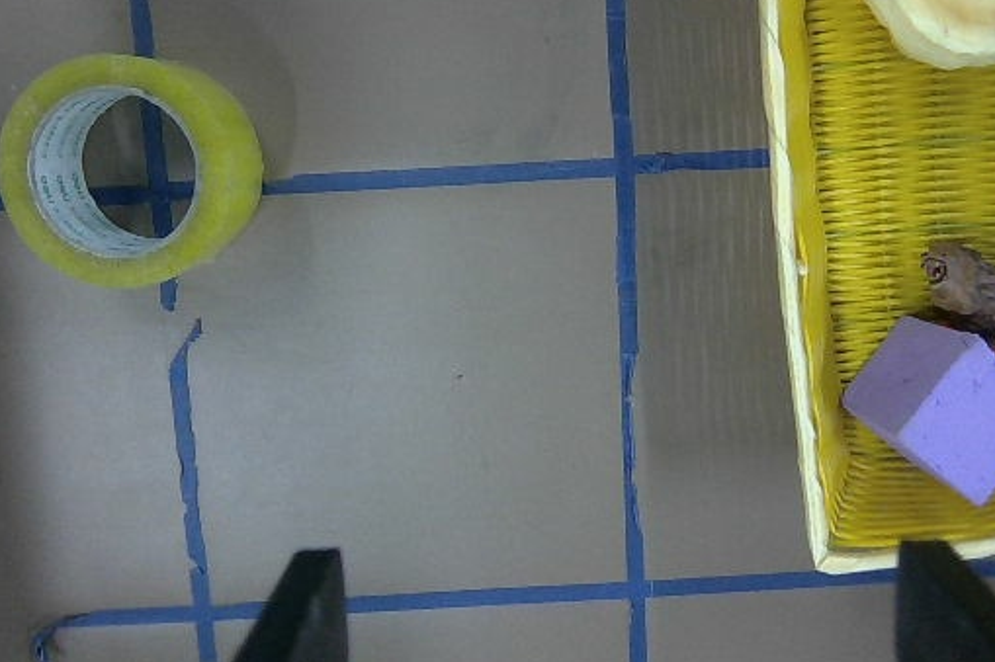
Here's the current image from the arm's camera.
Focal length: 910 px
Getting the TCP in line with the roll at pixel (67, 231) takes 24 cm to the left and 3 cm up.
